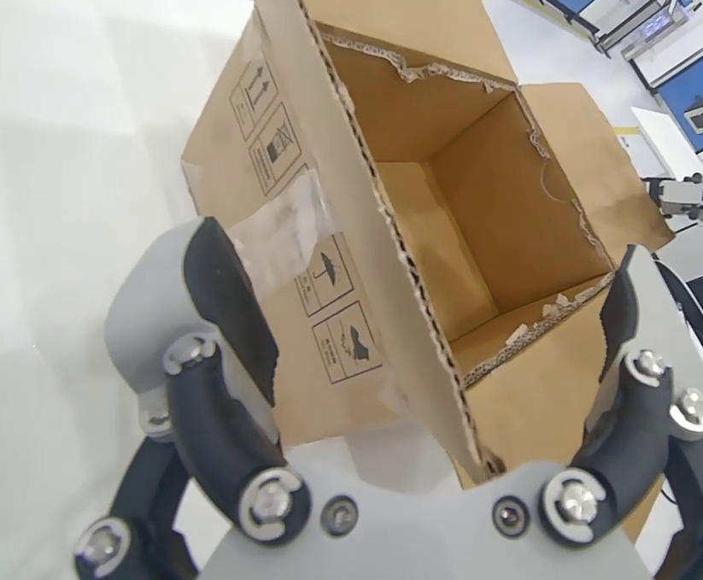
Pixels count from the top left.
I'd like to know the distance between the spot at (682, 174) and the spot at (97, 222). [centimetres]
169.6 centimeters.
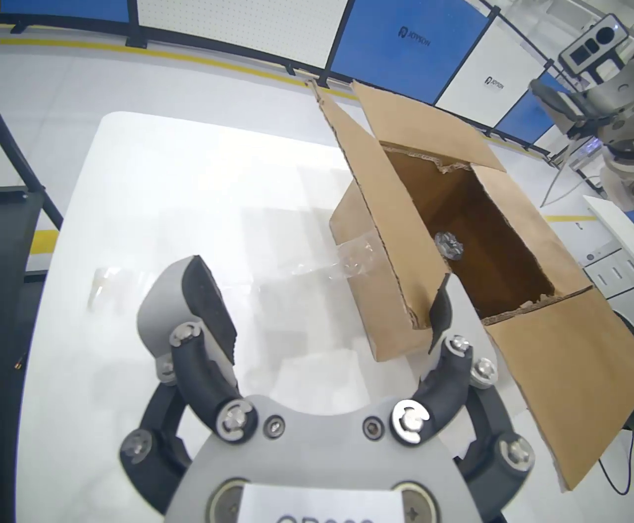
I'd like to know the distance between the spot at (536, 237) and the spot at (561, 77). [centimetres]
440.0 centimeters.
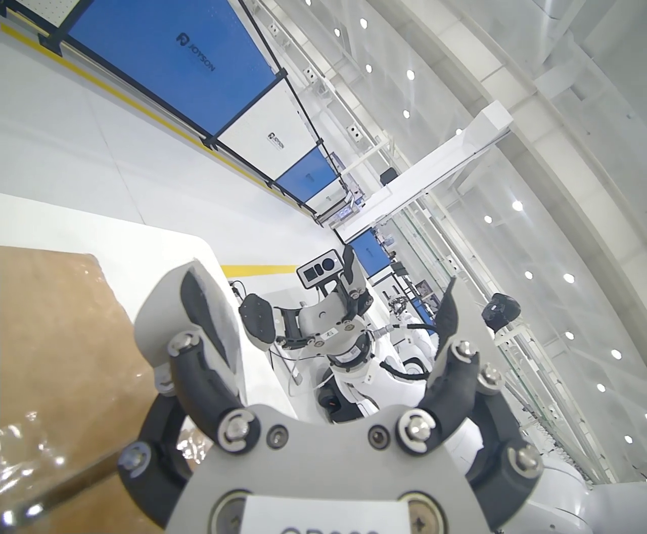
I'd like to know the distance between the spot at (223, 117) and the spot at (339, 353). [centimetres]
293.7 centimeters.
